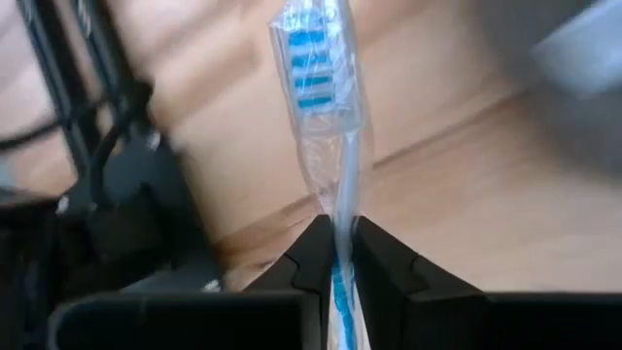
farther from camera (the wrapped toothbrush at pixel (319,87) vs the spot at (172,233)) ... spot at (172,233)
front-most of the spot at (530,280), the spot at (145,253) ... spot at (530,280)
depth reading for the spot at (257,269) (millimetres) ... 216
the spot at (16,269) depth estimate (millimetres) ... 136
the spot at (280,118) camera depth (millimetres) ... 204
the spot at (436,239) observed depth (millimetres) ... 176
